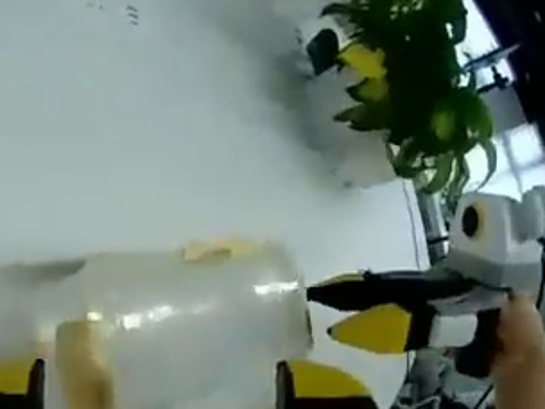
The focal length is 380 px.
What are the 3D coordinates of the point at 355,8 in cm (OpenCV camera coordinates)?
(13.9, -27.6, 49.4)

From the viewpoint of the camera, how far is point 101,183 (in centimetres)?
22.4

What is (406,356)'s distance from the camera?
824 millimetres

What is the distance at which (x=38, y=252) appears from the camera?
0.571 ft

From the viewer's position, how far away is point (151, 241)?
25.0cm

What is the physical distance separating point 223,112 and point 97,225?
205mm

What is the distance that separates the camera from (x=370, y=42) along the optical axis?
444 millimetres

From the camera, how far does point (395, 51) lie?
45.0 centimetres

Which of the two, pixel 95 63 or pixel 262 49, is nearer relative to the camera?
pixel 95 63

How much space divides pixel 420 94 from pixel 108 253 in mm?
437

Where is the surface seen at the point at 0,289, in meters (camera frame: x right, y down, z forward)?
(-0.132, 0.046, 0.150)

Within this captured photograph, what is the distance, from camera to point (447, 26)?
44.0cm

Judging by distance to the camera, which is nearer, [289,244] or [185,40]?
[185,40]

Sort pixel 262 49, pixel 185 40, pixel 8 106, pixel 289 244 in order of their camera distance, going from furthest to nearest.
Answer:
pixel 262 49, pixel 289 244, pixel 185 40, pixel 8 106

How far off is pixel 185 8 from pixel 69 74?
214 millimetres

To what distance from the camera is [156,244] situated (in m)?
0.253

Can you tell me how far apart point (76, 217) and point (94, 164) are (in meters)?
0.041
